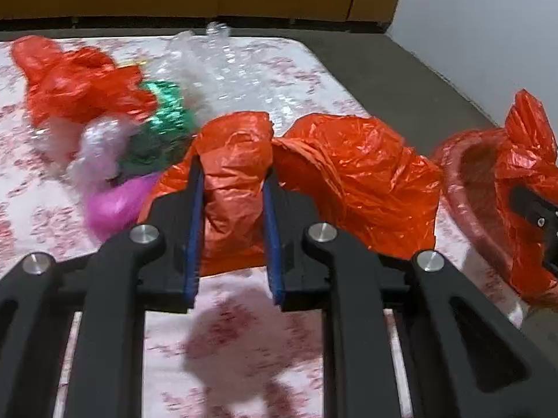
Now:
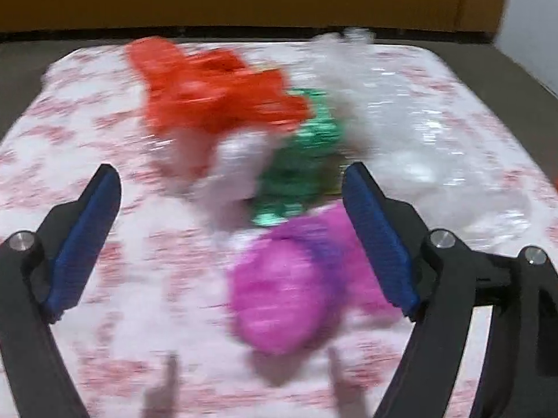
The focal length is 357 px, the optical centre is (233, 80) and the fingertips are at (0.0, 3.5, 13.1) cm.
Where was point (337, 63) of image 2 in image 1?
[191, 59]
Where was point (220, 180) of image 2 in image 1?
[83, 163]
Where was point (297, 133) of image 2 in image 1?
[150, 121]
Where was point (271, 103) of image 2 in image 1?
[125, 95]
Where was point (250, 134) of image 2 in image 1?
[107, 123]
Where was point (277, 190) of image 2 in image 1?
[135, 170]
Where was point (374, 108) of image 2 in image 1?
[225, 99]
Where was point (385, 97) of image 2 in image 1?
[239, 88]
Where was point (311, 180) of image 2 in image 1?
[164, 161]
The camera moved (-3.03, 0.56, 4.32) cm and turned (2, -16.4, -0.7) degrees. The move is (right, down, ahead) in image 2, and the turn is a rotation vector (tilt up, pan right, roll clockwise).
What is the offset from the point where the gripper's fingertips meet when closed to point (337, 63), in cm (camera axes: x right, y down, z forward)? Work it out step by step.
Same point in image 1: (191, 59)
Lens distortion: too large to triangulate
Estimated depth ≈ 29.0 cm
Right of the camera ≈ 8.7 cm
Down from the camera ≈ -1.4 cm
Offset = (right, down, depth) - fingertips = (8.7, -1.4, 29.0) - (0.0, 3.5, 13.1) = (8.7, -4.9, 15.9) cm
Would the fingertips close on that exact spot? no
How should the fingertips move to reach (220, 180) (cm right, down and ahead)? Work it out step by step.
Same point in image 1: (83, 163)
Lens distortion: too large to triangulate
Estimated depth ≈ 22.3 cm
Right of the camera ≈ -0.9 cm
Down from the camera ≈ 6.4 cm
Offset = (right, down, depth) - fingertips = (-0.9, 6.4, 22.3) - (0.0, 3.5, 13.1) = (-0.9, 2.9, 9.2) cm
Would the fingertips close on that exact spot? no
